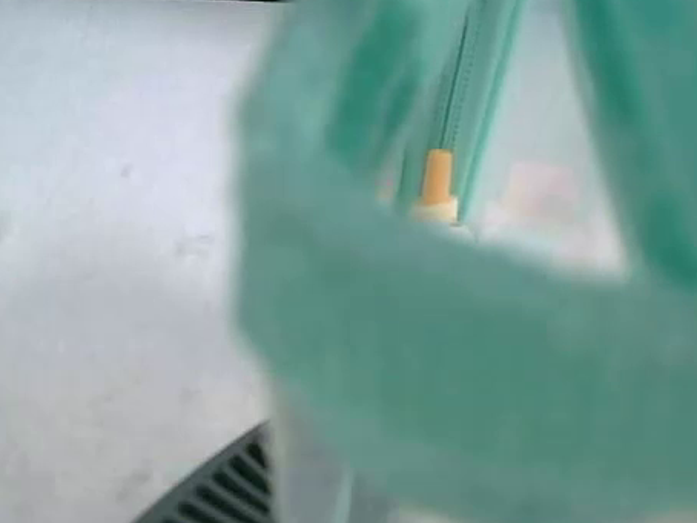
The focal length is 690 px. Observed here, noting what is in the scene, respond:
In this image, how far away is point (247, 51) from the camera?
441 mm

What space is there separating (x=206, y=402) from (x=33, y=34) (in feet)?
0.936

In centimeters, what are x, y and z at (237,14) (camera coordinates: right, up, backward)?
(-7.4, 16.5, -46.9)

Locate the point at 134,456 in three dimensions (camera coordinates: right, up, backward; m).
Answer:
(-0.079, -0.072, -0.260)

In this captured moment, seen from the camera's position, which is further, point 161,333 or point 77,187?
point 77,187

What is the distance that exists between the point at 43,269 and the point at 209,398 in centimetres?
10.3

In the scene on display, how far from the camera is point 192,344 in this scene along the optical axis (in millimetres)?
294

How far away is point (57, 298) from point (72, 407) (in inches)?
2.23

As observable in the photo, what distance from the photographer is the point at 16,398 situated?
27.4cm

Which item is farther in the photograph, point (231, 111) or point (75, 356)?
point (231, 111)

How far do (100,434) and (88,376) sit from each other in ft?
0.090

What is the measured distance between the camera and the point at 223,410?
0.899 feet

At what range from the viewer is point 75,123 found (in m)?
0.383

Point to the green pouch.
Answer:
[498, 394]

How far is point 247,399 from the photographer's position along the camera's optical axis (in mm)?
278

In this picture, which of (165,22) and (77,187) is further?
(165,22)

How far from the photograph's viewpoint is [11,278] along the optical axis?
1.023ft

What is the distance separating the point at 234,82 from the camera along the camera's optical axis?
1.370ft
